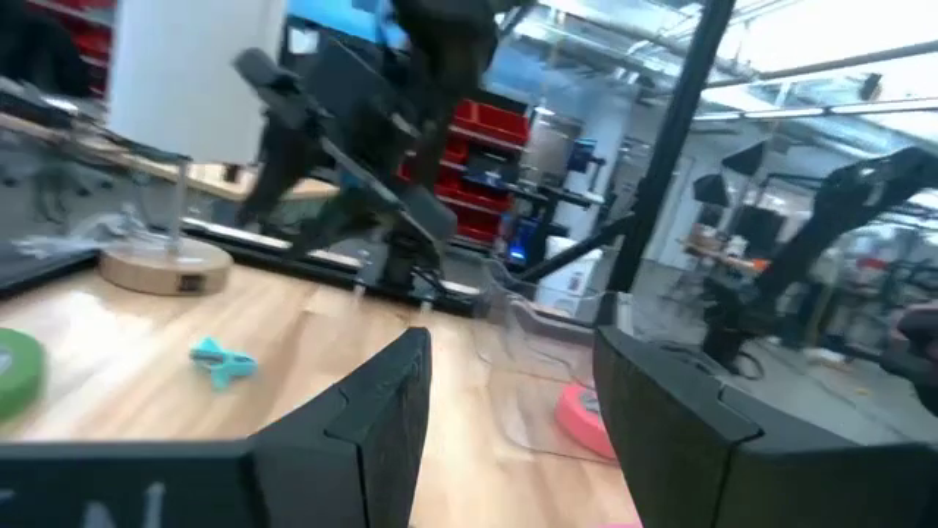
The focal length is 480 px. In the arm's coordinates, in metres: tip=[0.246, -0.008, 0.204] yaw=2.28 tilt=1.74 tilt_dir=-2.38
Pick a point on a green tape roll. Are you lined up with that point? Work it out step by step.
Green tape roll: at (21, 349)
Going straight down, the gripper lands: below the image
Error right in the image ≈ -0.316 m
Error up in the image ≈ 0.233 m
Image right, in the arm's axes = (cos(yaw), sin(yaw)) = (cos(2.28), sin(2.28)) = (-0.651, 0.759)
Image up, in the arm's axes = (-sin(yaw), cos(yaw)) = (-0.759, -0.651)
Move = error right * image right + error up * image up = -0.316 * (-0.651, 0.759) + 0.233 * (-0.759, -0.651) = (0.029, -0.392) m
Goal = tip + move = (0.246, -0.008) + (0.029, -0.392) = (0.275, -0.400) m
Distance to move = sqrt(0.029^2 + (-0.392)^2) = 0.393 m
Lined up (within 0.02 m)? 0.393 >= 0.02, so no
